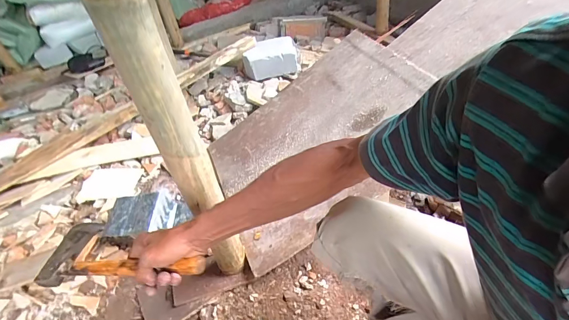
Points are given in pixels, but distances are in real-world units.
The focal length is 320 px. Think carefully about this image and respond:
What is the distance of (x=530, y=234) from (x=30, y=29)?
2.46m

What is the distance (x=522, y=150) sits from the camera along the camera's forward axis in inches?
8.32

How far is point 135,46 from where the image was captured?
0.40 m

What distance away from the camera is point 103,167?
106.3 centimetres

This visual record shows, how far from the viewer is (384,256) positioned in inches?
16.13

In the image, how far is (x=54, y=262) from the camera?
512mm

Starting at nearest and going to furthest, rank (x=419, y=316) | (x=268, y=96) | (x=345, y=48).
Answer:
(x=419, y=316) < (x=345, y=48) < (x=268, y=96)

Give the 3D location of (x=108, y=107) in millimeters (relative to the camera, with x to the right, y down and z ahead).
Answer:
(-780, -232, 1438)

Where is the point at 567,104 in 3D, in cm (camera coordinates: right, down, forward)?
(16.3, -3.2, 18.7)

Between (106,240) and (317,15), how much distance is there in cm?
160.5

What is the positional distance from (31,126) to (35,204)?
0.63 meters

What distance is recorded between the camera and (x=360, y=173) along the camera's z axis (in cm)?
44.2

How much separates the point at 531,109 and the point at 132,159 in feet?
3.69

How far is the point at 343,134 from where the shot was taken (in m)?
0.83

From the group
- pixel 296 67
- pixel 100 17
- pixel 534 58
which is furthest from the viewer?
pixel 296 67

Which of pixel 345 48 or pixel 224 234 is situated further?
pixel 345 48

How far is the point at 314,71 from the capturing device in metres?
0.99

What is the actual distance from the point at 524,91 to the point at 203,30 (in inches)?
86.17

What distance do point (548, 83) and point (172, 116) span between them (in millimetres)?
422

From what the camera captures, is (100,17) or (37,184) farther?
(37,184)

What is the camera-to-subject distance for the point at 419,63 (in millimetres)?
802

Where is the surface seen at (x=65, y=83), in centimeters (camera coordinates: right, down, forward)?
(-116.0, -40.4, 172.3)

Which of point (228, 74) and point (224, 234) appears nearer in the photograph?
point (224, 234)
